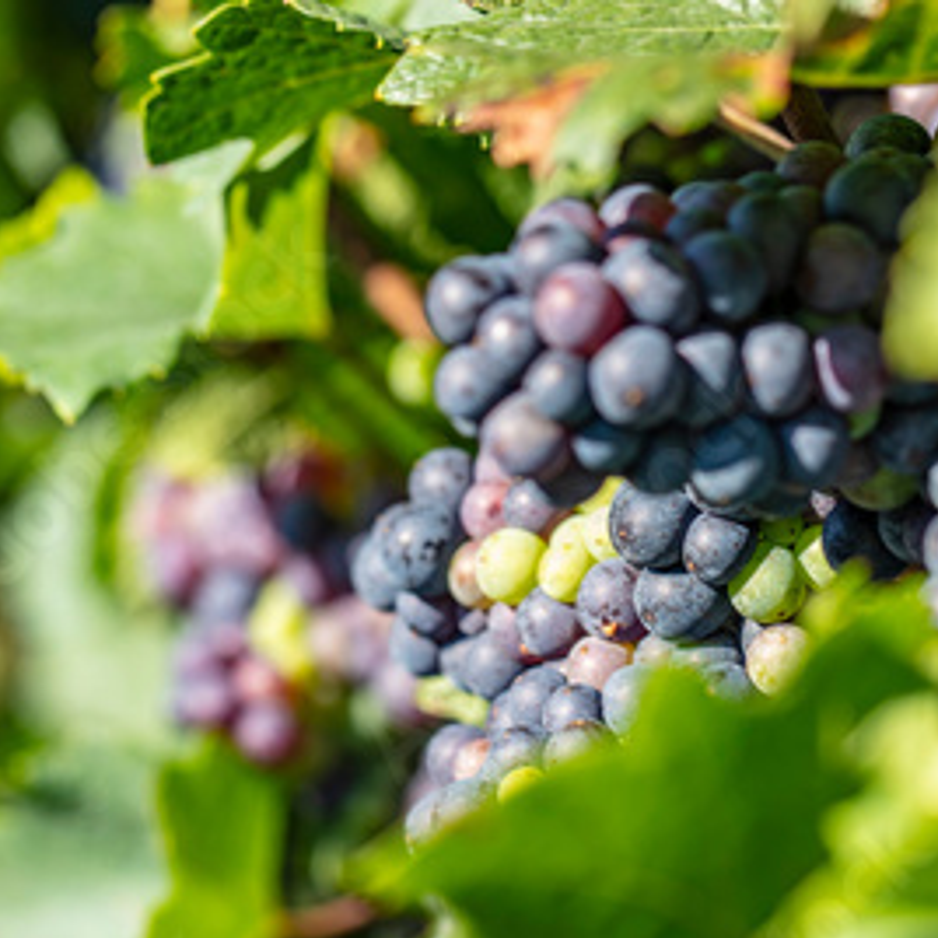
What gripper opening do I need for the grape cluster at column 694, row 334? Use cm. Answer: 7.6 centimetres
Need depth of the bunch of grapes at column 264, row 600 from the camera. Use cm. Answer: 70.0 centimetres
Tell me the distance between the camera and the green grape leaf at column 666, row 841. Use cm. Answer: 40.3 centimetres
